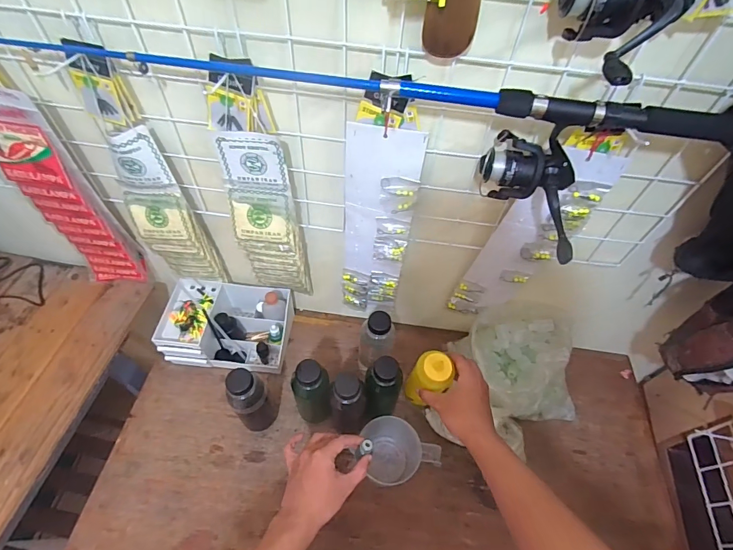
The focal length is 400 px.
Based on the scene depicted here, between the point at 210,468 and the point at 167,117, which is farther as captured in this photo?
the point at 210,468

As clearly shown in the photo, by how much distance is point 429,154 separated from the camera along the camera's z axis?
1.674ft

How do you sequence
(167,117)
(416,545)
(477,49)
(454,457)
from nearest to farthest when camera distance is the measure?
(477,49)
(167,117)
(416,545)
(454,457)

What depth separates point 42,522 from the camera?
47.14 inches

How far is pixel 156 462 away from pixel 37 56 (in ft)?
2.059

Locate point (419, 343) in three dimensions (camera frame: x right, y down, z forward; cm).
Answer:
(11.5, 14.9, 86.0)

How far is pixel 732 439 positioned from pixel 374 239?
67.6 centimetres

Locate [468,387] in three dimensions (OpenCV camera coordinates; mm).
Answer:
(146, 161, 565)

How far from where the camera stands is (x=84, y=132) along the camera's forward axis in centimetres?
58.0

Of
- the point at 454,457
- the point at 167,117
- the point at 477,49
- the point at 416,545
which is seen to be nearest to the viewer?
the point at 477,49

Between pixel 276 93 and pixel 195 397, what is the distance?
1.917ft

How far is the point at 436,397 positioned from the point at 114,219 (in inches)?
24.06

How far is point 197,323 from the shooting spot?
756mm

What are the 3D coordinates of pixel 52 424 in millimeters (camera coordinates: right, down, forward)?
(-508, 242, 639)

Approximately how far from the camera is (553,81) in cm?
42.4

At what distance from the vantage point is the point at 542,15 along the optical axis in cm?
38.4

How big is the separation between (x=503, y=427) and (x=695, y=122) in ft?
1.735

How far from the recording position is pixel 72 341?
2.405 ft

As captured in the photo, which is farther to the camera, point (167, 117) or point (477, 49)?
point (167, 117)

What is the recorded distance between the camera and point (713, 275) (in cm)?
51.9

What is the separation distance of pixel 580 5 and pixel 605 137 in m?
0.156

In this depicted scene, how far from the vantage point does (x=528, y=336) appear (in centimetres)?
76.3

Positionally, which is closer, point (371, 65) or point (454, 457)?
point (371, 65)
